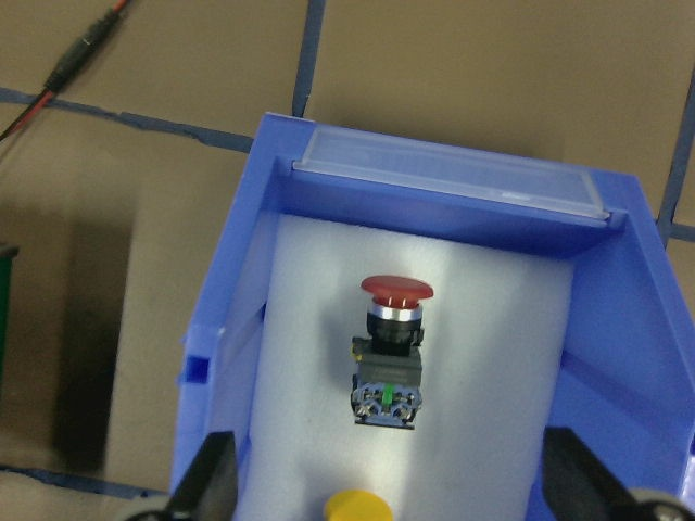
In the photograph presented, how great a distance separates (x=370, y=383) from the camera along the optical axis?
0.866 ft

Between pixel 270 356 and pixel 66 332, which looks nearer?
pixel 270 356

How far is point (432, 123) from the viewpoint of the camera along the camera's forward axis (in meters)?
0.312

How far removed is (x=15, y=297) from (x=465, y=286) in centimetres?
27.9

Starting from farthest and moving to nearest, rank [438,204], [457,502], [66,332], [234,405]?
[66,332] → [457,502] → [438,204] → [234,405]

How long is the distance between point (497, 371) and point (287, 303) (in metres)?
0.128

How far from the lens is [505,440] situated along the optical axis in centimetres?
29.7

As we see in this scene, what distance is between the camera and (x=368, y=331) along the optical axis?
0.881 ft

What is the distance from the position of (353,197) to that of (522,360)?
13.8cm

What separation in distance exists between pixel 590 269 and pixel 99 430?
317 mm

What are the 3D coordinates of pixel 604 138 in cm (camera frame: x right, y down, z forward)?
(15.8, -7.6, 31.3)

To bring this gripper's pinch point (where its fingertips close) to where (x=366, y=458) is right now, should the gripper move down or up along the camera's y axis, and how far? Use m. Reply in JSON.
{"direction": "down", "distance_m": 0.059}

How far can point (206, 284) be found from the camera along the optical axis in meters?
0.192

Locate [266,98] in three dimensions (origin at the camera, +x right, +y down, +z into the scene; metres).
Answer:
(-0.051, -0.099, 0.308)

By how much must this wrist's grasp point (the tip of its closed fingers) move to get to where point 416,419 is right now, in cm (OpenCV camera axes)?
(2.7, 3.5, 13.5)

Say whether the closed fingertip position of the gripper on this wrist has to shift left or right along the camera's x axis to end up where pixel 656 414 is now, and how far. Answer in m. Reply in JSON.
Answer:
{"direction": "right", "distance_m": 0.116}

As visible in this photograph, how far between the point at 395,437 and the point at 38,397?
0.230 m

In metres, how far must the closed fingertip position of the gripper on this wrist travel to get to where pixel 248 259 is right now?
0.092

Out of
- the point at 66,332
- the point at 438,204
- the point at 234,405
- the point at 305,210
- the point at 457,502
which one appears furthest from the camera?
the point at 66,332

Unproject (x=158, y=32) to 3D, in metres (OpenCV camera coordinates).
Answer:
(-0.115, -0.138, 0.303)

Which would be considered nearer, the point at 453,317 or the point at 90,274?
the point at 453,317

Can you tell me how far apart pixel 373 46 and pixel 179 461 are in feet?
0.818

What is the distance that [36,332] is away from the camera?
320 mm

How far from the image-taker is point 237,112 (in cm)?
30.9

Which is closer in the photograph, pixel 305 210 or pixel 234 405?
pixel 234 405

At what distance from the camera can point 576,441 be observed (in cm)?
13.4

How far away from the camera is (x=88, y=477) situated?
0.331 meters
